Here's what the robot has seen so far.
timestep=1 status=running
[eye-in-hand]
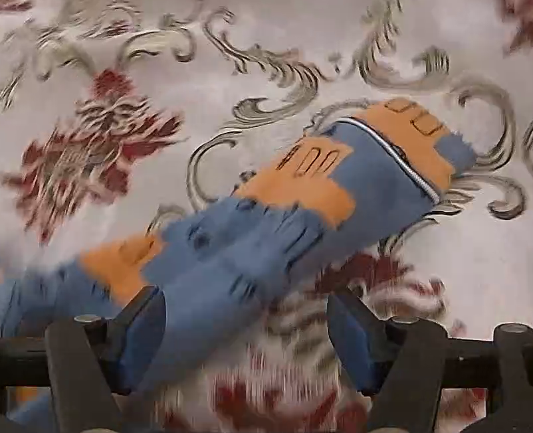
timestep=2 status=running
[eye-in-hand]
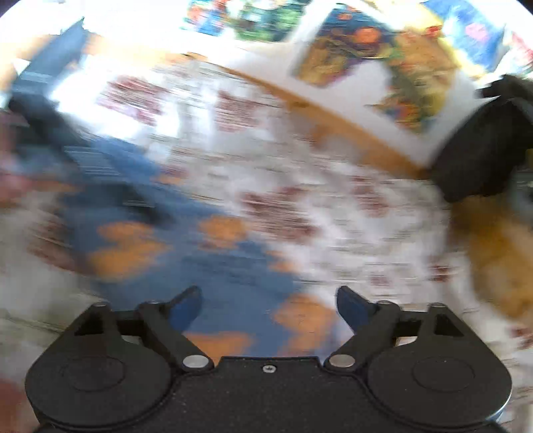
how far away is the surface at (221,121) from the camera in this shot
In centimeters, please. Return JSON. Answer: {"answer_cm": 50.9}
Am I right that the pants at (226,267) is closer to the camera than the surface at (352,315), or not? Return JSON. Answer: {"answer": false}
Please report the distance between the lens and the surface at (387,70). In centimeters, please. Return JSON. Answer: {"answer_cm": 65.4}
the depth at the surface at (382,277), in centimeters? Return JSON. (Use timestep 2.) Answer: {"answer_cm": 37.4}
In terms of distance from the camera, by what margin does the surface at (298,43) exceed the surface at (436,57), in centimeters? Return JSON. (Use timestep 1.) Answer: {"answer_cm": 7.7}
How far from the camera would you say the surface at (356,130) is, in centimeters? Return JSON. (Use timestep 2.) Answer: {"answer_cm": 72.3}
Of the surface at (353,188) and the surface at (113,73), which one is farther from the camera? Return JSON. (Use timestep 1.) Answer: {"answer": "surface at (113,73)"}
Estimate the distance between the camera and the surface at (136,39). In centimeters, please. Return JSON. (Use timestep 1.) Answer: {"answer_cm": 40.3}
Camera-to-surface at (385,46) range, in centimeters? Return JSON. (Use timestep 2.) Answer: {"answer_cm": 61.6}
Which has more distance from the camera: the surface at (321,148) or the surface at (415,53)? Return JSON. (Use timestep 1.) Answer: {"answer": "surface at (415,53)"}
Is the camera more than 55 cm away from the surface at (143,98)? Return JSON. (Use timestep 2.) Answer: {"answer": false}
